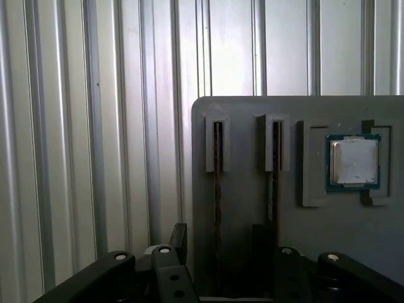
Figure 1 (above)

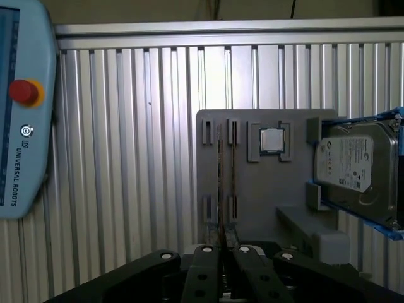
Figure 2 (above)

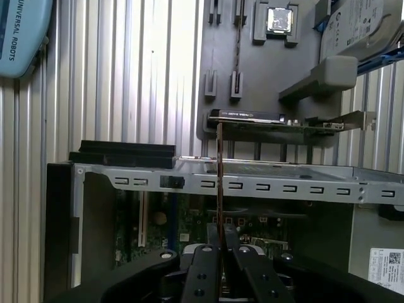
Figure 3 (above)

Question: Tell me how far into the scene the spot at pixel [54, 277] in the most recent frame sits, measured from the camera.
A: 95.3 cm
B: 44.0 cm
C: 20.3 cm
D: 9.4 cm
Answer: C: 20.3 cm

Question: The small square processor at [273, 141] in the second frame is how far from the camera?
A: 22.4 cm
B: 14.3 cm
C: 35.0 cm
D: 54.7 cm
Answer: C: 35.0 cm

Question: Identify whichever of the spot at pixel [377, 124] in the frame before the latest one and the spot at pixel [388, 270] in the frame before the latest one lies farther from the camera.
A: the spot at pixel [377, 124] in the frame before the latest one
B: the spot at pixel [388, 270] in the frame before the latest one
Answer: B: the spot at pixel [388, 270] in the frame before the latest one

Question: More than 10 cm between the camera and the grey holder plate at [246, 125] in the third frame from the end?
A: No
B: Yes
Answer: B: Yes

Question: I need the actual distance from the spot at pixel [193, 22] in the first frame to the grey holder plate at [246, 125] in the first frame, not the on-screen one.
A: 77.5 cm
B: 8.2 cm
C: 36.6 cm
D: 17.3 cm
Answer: B: 8.2 cm

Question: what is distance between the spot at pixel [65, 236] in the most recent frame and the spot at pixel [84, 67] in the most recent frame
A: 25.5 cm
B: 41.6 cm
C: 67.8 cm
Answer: A: 25.5 cm

